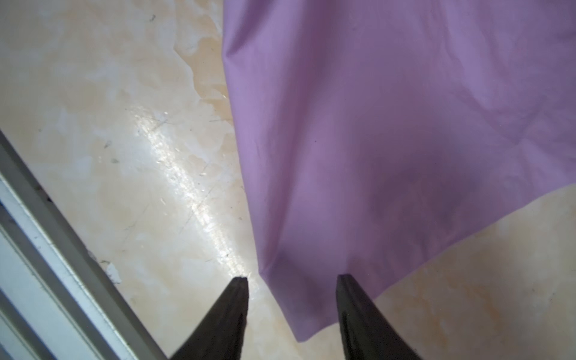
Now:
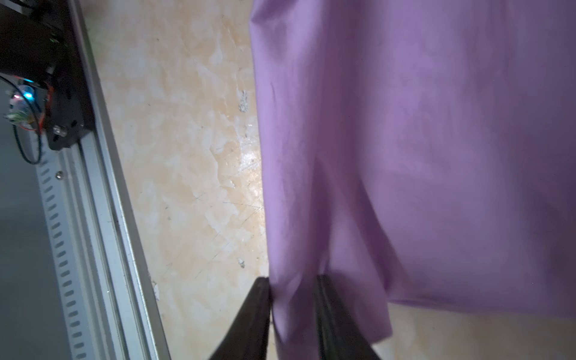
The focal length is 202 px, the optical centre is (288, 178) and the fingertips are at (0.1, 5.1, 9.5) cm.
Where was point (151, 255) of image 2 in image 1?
[89, 226]
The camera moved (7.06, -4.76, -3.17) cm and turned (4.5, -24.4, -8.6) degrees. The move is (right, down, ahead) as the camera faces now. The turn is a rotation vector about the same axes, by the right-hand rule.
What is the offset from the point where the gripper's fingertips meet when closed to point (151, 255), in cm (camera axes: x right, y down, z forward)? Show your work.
In image 1: (89, 226)
Lens distortion: small
Without the rotation = (89, 226) rotated by (-4.5, 24.4, 8.6) degrees = (208, 211)
Shift in x = 208 - 151 = 57 px
Pixels from centre = 208 - 288 = -80 px
Depth = (focal length * move right - pixels from centre * move ahead) / shift = (202 * 7.06 - (-80) * (-3.17)) / 57 = (1426.12 - 253.6) / 57 = 1172.52 / 57 = 20.6 cm
Right of the camera ≈ -14.0 cm
Down from the camera ≈ 7.4 cm
Offset = (right, down, depth) - fingertips = (-14.0, 7.4, 20.6) - (0.1, 5.1, 9.5) = (-14.1, 2.3, 11.1) cm
Would closing now pinch that exact spot? no
